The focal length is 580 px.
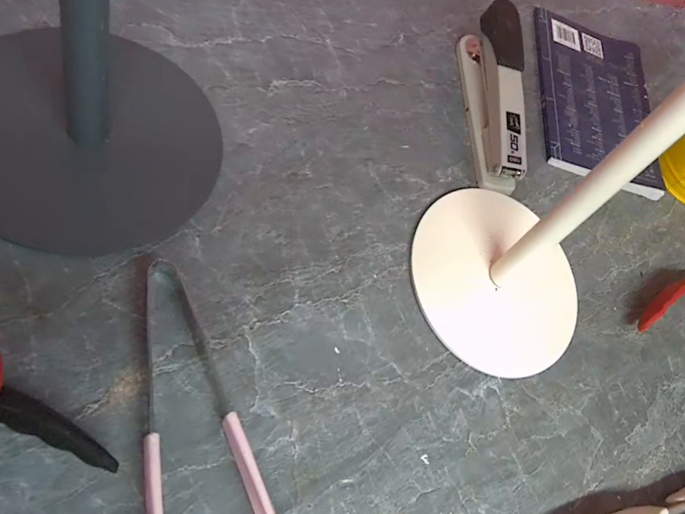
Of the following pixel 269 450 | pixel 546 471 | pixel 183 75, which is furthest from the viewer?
pixel 183 75

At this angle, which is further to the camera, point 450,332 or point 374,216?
point 374,216

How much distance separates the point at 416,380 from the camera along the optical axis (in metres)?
0.372

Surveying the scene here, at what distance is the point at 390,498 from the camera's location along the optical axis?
34.0 centimetres

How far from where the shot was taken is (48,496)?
303mm

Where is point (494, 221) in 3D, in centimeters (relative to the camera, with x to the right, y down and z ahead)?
(11.8, -2.5, 43.6)

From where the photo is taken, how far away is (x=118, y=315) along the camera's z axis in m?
0.341

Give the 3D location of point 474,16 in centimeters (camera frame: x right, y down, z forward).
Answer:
(12.6, -21.6, 53.5)

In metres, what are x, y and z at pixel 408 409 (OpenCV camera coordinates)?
(0.043, 0.086, 0.363)

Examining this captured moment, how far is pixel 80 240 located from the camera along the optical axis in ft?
1.143

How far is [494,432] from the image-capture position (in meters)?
0.373

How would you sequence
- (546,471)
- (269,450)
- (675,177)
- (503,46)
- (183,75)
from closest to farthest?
(269,450), (546,471), (183,75), (503,46), (675,177)

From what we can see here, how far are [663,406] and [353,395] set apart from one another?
252 millimetres

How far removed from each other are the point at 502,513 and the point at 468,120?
0.279 m

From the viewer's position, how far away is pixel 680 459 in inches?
15.99

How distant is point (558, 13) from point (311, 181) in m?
0.366

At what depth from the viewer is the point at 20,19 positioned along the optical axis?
0.394 m

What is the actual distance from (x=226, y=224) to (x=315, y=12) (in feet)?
0.631

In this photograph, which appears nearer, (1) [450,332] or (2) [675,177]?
(1) [450,332]

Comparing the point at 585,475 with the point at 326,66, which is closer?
the point at 585,475

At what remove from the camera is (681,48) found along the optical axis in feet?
2.117

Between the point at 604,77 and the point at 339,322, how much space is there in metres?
0.383

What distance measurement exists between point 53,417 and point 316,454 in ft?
0.405
